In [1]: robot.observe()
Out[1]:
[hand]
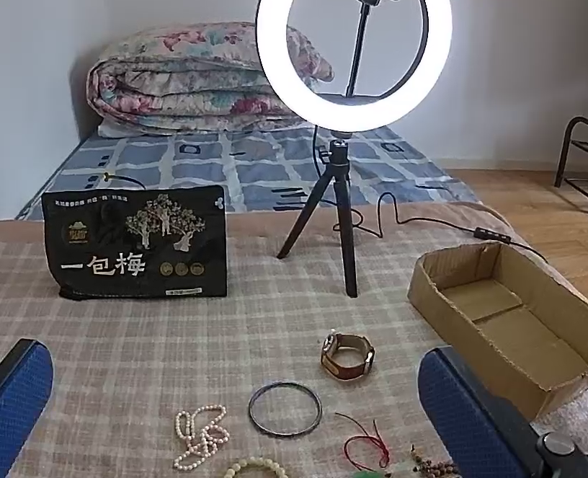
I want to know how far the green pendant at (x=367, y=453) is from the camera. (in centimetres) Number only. 37.4
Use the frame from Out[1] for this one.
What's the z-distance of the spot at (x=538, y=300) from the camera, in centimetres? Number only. 54.4
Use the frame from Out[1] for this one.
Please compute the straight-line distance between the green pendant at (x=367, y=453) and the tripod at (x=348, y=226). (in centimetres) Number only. 31.0
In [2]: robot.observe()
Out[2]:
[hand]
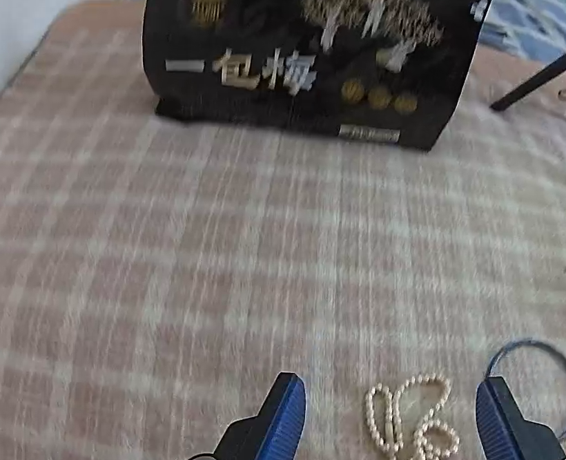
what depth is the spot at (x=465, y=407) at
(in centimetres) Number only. 20.5
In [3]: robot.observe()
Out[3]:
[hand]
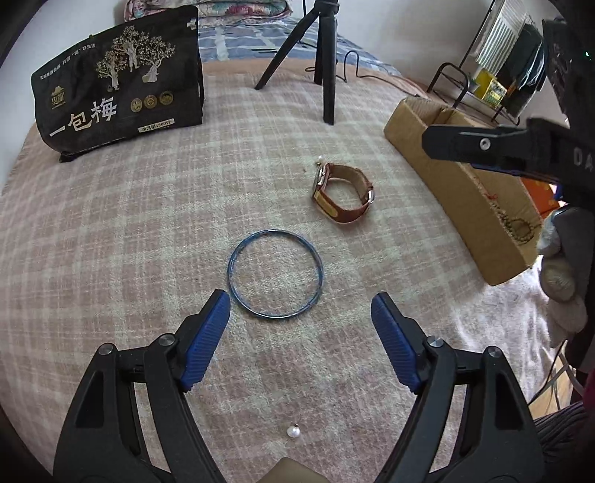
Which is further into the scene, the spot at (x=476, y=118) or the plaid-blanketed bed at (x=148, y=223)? spot at (x=476, y=118)
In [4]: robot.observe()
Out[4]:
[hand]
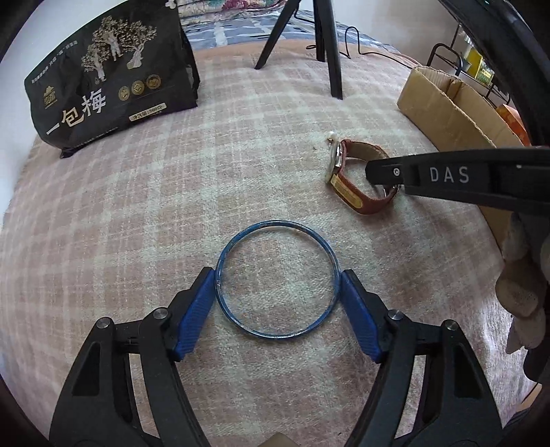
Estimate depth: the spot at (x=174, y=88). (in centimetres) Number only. 17.3
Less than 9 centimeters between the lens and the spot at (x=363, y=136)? No.
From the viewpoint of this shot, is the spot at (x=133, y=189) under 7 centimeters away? No.
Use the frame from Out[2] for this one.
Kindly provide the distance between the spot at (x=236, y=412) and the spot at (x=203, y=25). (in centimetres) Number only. 24.8
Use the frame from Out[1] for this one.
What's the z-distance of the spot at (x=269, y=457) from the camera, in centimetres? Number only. 36.5
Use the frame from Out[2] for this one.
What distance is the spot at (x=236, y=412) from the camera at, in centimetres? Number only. 20.3
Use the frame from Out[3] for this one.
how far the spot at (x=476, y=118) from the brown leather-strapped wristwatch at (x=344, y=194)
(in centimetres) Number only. 244.8
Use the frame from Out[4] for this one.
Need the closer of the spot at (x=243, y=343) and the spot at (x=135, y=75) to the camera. spot at (x=243, y=343)
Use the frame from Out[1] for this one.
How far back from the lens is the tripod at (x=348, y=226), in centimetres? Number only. 59.9
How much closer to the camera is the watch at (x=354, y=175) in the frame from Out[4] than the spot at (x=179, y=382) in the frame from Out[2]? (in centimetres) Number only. 5.5
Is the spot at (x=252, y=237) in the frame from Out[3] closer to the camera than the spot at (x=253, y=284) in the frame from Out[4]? No.
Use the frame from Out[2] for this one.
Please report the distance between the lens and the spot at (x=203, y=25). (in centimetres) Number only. 27.6
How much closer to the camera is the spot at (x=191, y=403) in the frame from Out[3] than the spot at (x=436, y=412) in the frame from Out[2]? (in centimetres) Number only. 9.3
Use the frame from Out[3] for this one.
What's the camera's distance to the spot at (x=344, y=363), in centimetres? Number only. 14.3
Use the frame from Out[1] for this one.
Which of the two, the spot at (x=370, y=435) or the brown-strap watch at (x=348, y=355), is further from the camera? brown-strap watch at (x=348, y=355)
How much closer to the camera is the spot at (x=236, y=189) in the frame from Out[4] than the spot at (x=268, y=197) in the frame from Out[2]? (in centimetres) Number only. 14.0
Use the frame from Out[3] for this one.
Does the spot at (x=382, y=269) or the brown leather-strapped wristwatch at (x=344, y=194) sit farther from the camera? brown leather-strapped wristwatch at (x=344, y=194)
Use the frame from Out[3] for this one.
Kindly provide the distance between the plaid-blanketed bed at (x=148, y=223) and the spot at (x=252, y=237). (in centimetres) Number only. 9.3
